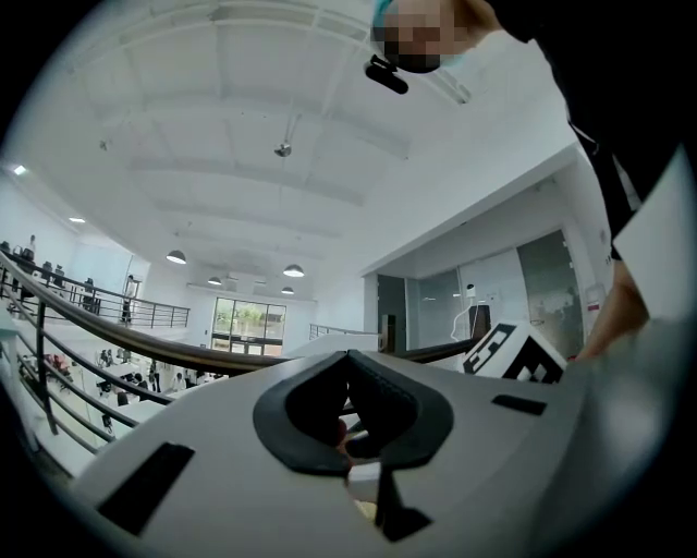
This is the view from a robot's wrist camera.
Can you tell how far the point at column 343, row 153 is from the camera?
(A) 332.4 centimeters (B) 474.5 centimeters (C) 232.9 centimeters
(C) 232.9 centimeters
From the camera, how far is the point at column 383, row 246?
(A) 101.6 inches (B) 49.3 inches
(A) 101.6 inches
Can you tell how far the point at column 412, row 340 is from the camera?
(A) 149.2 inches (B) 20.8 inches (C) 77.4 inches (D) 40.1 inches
(A) 149.2 inches
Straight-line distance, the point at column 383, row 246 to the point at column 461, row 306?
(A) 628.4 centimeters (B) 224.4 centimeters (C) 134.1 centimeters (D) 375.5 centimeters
(B) 224.4 centimeters
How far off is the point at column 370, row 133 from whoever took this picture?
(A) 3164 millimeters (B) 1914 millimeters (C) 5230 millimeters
(B) 1914 millimeters
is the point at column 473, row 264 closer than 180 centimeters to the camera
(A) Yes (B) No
(B) No
